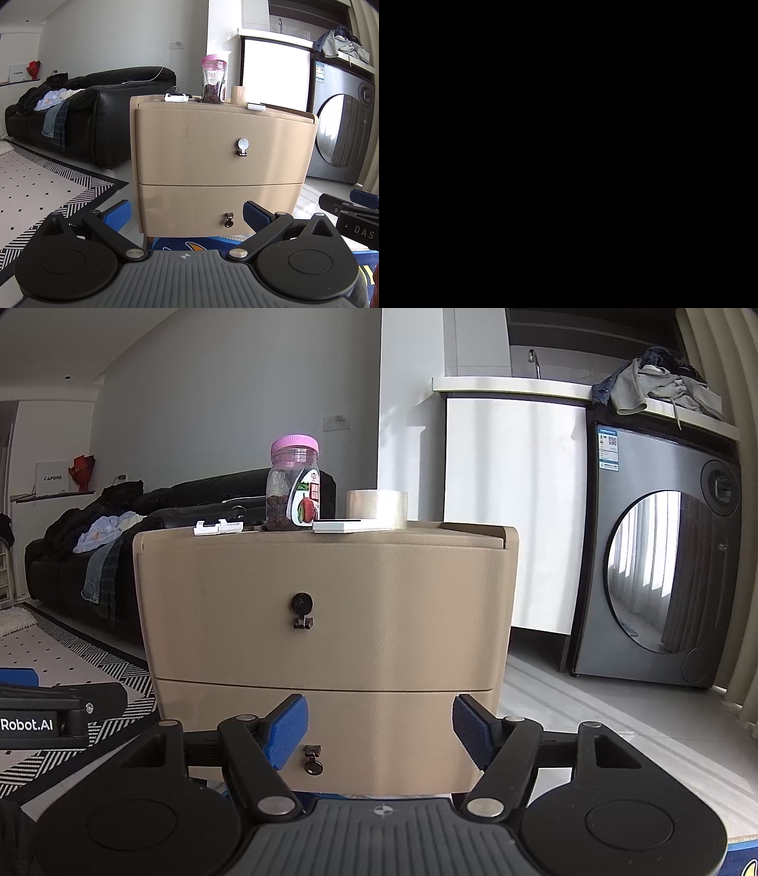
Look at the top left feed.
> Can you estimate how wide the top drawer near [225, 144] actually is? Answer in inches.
The width across the top drawer near [225, 144] works out to 6.6 inches.
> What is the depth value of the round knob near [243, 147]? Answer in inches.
The depth of the round knob near [243, 147] is 13.0 inches.
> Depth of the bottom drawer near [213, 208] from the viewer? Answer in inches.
The bottom drawer near [213, 208] is at a depth of 15.2 inches.
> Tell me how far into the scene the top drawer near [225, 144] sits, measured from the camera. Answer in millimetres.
From the viewpoint of this photo, the top drawer near [225, 144] is 334 millimetres away.
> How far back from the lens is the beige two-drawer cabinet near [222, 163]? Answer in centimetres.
The estimated depth of the beige two-drawer cabinet near [222, 163] from the camera is 34.7 centimetres.
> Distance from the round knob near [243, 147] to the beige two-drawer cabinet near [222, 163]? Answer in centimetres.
The distance of the beige two-drawer cabinet near [222, 163] from the round knob near [243, 147] is about 5.2 centimetres.
